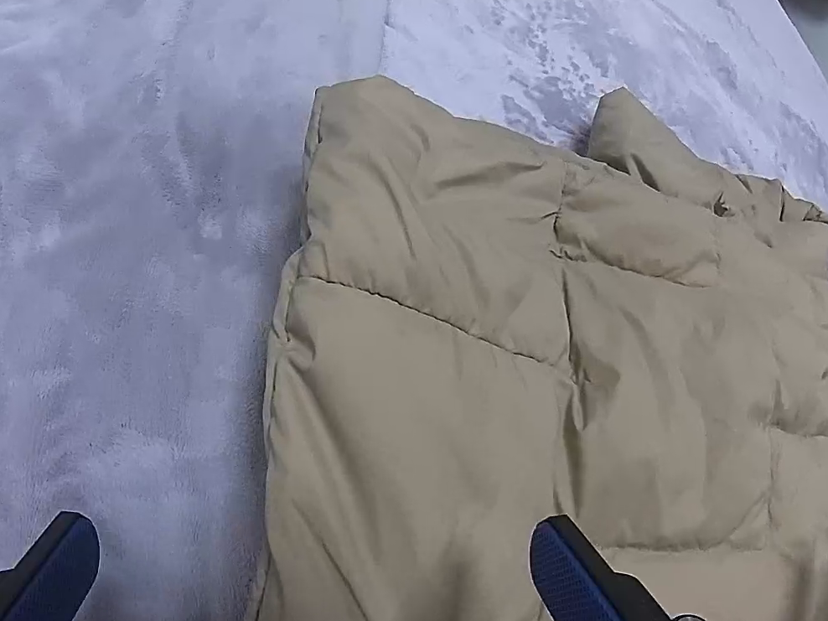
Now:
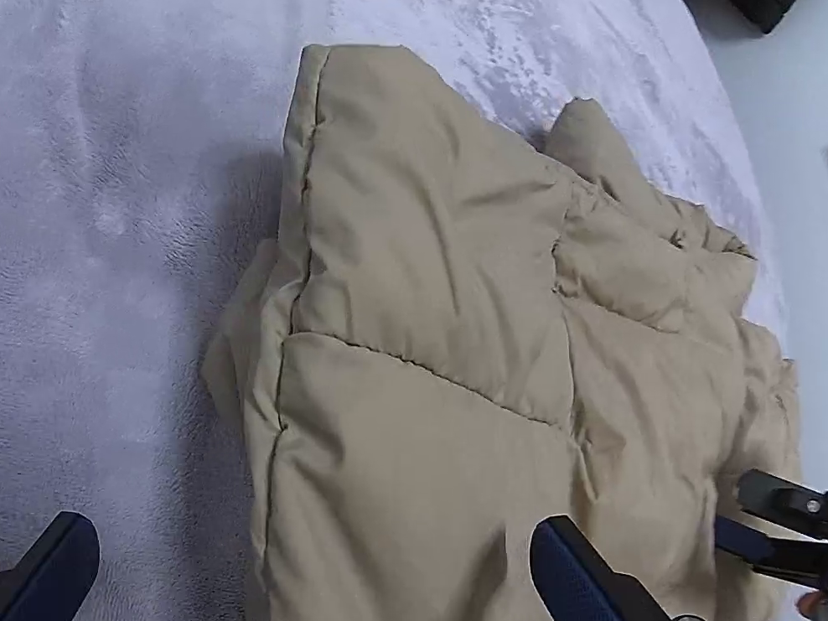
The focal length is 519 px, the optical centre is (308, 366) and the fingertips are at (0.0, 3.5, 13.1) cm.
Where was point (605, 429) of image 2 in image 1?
[599, 366]
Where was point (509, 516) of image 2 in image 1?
[481, 430]
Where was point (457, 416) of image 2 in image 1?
[420, 338]
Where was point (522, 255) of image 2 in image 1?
[510, 224]
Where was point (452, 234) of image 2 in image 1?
[418, 205]
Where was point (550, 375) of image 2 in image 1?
[536, 317]
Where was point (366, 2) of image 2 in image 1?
[418, 41]
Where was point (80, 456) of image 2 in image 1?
[181, 384]
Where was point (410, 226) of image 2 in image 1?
[374, 201]
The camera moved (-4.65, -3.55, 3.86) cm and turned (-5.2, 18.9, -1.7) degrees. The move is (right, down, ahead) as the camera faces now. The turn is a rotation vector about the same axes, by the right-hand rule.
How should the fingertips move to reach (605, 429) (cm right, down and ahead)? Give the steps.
Match in image 1: (599, 366)
Lens distortion: large, but it has little effect on this depth
Without the rotation = (599, 366) rotated by (5.2, -18.9, 1.7) degrees = (404, 326)
Parallax in x = 404 - 605 = -201 px
Pixels from centre = 404 - 308 = 96 px
Depth = (focal length * move right - pixels from centre * move ahead) / parallax = (519 * (-4.65) - 96 * 3.86) / (-201) = (-2413.35 - 370.56) / (-201) = -2783.91 / (-201) = 13.9 cm
Right of the camera ≈ 9.1 cm
Down from the camera ≈ 1.9 cm
From the fingertips = (right, down, depth) - fingertips = (9.1, 1.9, 13.9) - (0.0, 3.5, 13.1) = (9.1, -1.6, 0.8) cm
Would closing now pinch that exact spot? no
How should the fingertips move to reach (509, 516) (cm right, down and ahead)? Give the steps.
Match in image 1: (481, 430)
Lens distortion: large, but it has little effect on this depth
Without the rotation = (481, 430) rotated by (5.2, -18.9, 1.7) degrees = (302, 382)
Parallax in x = 302 - 509 = -207 px
Pixels from centre = 302 - 308 = -6 px
Depth = (focal length * move right - pixels from centre * move ahead) / parallax = (519 * (-4.65) - (-6) * 3.86) / (-207) = (-2413.35 - (-23.16)) / (-207) = -2390.19 / (-207) = 11.5 cm
Right of the camera ≈ 4.8 cm
Down from the camera ≈ 3.6 cm
From the fingertips = (right, down, depth) - fingertips = (4.8, 3.6, 11.5) - (0.0, 3.5, 13.1) = (4.8, 0.1, -1.6) cm
Would closing now pinch that exact spot? maybe
